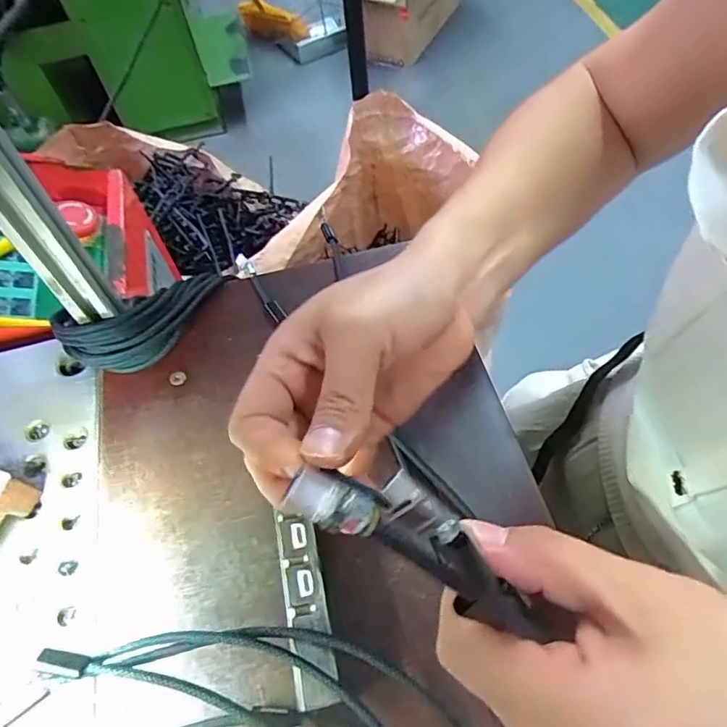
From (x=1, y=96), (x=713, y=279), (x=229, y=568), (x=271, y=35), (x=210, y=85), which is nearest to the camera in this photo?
(x=713, y=279)

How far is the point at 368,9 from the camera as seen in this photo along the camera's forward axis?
1742 mm

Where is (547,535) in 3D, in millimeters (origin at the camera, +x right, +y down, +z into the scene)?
(57, 53, 169)

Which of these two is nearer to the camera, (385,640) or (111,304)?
(385,640)

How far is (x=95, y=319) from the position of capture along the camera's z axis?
0.305m

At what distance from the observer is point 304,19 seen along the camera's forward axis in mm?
2372

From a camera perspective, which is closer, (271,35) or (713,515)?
(713,515)

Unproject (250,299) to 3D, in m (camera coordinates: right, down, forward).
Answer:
(-0.074, -0.042, 0.360)

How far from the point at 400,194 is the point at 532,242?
584 mm

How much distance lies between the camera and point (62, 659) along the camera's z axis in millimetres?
218

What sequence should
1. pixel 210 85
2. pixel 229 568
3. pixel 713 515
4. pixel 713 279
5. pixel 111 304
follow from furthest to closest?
pixel 210 85 → pixel 111 304 → pixel 229 568 → pixel 713 515 → pixel 713 279

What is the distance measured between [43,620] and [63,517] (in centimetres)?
5.2

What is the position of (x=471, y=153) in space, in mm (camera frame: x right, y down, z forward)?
(138, -269, 701)

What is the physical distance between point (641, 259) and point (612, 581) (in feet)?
1.296

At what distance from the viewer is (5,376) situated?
0.348 meters

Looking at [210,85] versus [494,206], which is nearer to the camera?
[494,206]

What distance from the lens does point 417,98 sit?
142.6 centimetres

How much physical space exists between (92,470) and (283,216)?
487mm

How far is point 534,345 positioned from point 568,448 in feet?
0.471

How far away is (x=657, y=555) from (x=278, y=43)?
2.510 meters

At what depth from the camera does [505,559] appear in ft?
0.538

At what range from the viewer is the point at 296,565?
10.03 inches

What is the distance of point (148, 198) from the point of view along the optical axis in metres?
0.696
